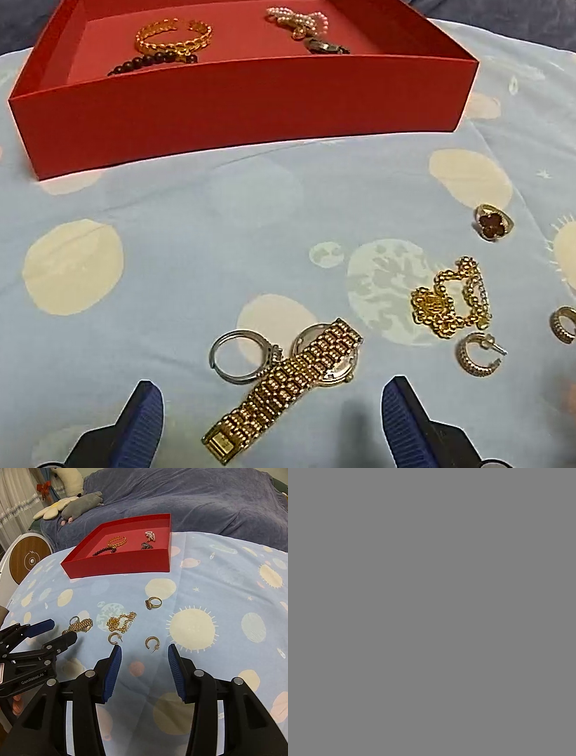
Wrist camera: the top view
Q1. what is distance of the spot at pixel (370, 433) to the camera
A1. Approximately 12.8cm.

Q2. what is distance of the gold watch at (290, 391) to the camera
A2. Approximately 13.5cm.

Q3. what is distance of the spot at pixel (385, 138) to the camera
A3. Approximately 23.5cm.

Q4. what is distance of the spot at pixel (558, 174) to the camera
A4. Approximately 23.4cm.

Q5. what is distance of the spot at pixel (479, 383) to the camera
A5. Approximately 14.1cm.

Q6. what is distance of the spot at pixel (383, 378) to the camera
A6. Approximately 14.2cm.

